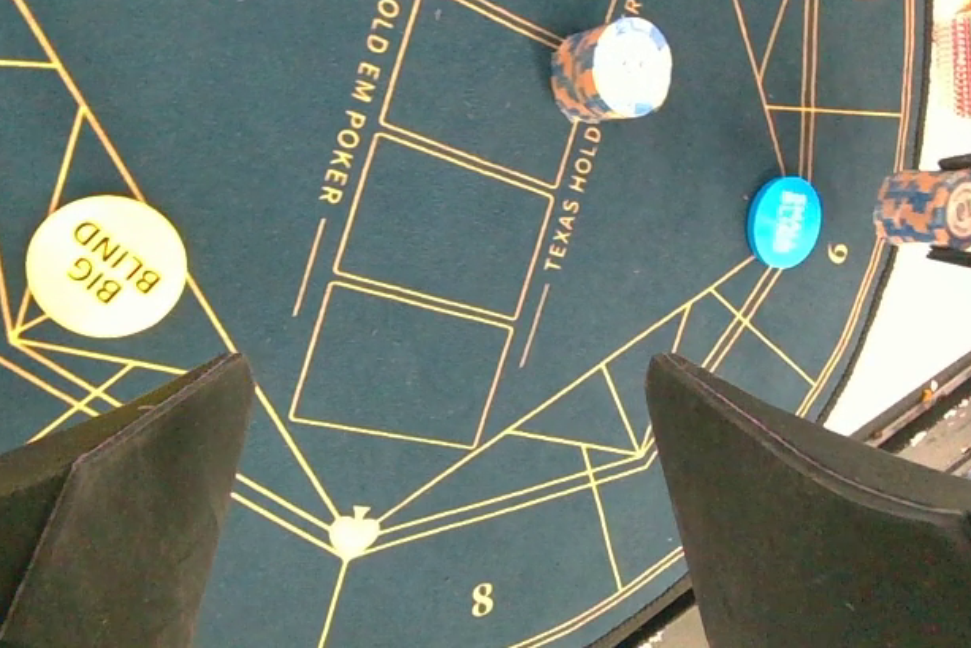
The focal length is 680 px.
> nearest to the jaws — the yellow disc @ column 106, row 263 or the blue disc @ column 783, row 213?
the yellow disc
